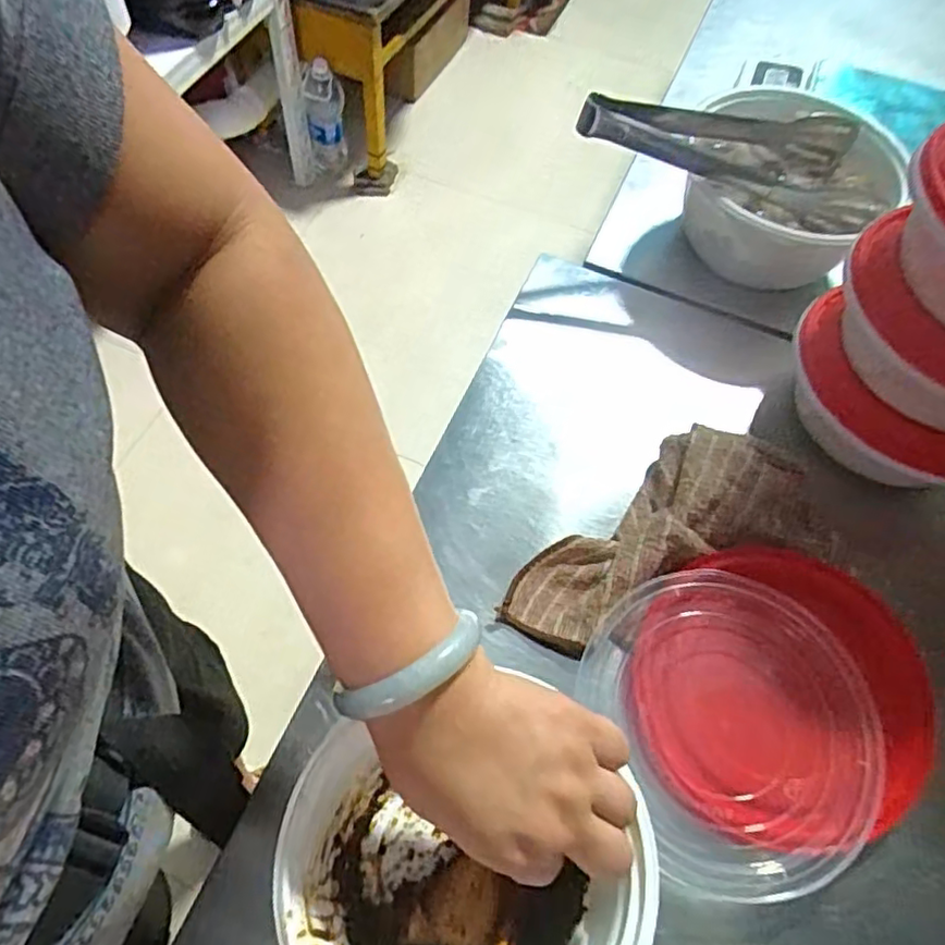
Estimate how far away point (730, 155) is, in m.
0.479
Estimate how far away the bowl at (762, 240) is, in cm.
54.7
